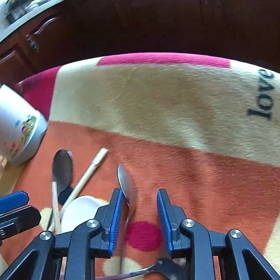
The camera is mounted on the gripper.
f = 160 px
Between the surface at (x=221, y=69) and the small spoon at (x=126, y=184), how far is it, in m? around 0.136 m
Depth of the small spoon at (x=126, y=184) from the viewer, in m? around 0.128 m
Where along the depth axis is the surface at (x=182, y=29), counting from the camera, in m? around 0.632 m
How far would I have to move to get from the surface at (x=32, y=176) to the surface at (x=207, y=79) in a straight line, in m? around 0.256 m
